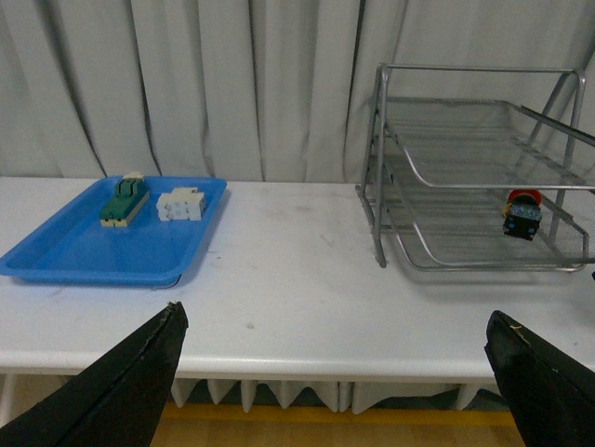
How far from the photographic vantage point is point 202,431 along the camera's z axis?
1071 millimetres

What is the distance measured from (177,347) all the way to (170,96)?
0.660 meters

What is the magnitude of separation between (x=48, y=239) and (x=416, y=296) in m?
0.552

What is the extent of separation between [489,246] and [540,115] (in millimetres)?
230

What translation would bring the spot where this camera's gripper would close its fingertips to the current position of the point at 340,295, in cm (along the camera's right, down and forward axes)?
(4.8, 6.6, 38.8)

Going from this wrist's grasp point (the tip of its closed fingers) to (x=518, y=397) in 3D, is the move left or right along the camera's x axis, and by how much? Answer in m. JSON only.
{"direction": "right", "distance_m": 0.043}

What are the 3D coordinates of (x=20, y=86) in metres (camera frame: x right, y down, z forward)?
(-0.512, -0.264, 0.681)

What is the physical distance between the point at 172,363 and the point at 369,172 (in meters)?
0.678

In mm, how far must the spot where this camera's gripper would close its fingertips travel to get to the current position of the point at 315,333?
346

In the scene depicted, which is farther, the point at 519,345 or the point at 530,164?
the point at 530,164

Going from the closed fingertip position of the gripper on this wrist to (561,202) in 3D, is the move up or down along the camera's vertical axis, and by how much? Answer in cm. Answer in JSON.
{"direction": "up", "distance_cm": 5.9}

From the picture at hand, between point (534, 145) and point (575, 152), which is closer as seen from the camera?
point (575, 152)

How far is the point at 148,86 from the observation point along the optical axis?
654 millimetres

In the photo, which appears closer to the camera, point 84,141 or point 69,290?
point 69,290

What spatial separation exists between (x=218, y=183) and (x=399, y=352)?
47.7cm

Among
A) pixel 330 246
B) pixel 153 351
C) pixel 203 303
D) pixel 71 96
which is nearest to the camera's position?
pixel 153 351

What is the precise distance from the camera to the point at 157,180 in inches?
29.21

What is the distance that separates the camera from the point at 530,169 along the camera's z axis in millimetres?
601

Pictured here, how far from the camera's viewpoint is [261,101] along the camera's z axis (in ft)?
2.237

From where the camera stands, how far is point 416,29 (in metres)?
0.599

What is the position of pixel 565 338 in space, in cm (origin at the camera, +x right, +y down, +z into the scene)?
(31.6, 12.9, 43.3)

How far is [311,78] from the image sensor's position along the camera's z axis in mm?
649

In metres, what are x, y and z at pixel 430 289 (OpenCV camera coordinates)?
(0.181, 0.081, 0.501)

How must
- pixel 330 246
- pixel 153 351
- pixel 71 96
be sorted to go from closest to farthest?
pixel 153 351 → pixel 330 246 → pixel 71 96

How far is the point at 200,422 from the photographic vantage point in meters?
1.095

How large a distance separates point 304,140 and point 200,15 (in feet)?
0.889

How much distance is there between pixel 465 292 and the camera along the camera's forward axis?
0.496m
